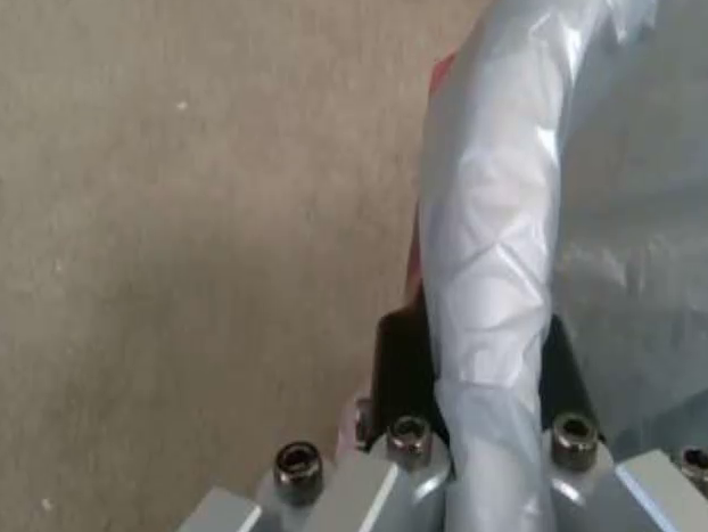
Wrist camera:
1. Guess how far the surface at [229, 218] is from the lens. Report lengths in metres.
Roughly 0.370 metres.
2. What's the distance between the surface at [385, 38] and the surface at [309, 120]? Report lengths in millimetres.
Roughly 86 millimetres.
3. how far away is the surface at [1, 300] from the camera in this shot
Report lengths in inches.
Roughly 12.7 inches.
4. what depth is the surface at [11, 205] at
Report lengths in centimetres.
Roughly 33.9 centimetres.
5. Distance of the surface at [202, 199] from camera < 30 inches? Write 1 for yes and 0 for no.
1
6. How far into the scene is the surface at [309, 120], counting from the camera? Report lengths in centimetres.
Roughly 40.4 centimetres.
